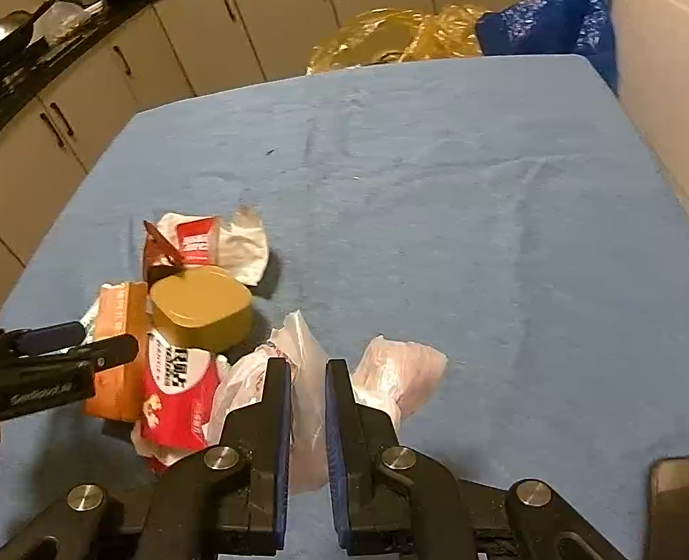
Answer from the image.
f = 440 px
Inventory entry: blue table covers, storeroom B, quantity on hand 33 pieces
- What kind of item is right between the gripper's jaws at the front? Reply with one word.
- Bag
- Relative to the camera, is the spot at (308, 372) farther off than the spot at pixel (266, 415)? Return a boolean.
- true
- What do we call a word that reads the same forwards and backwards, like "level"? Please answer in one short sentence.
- A word like that is called a palindrome.
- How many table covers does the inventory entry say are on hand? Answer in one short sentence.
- The entry lists 33 pieces on hand.
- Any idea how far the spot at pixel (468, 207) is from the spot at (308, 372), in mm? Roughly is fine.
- ~256 mm
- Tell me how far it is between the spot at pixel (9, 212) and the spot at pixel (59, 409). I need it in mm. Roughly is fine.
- ~956 mm
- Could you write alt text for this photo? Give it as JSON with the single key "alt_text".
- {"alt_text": "A black gripper reaches toward a pale plastic bag beside a small pile of colorful packages on a table with a blue cover."}
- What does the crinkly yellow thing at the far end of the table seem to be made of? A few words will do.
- Thin, see-through plastic
